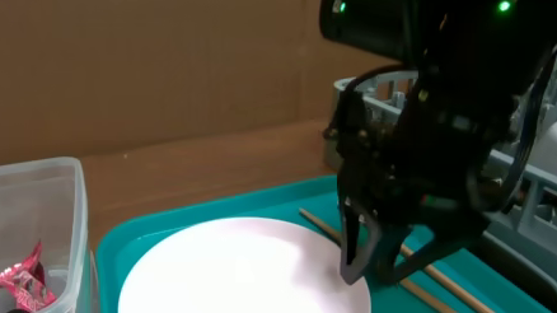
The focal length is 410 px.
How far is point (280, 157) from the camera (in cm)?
56.1
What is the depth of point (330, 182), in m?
0.46
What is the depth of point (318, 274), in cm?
34.0
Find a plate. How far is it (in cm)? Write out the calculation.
Location: (242, 307)
Edges: (117, 311), (370, 311)
Size in pixels = 370 - 117 = 253 px
Real size ≈ 18.0 cm
Distance from the camera = focal length × real size / size in pixels = 410 × 18.0 / 253 = 29.2 cm
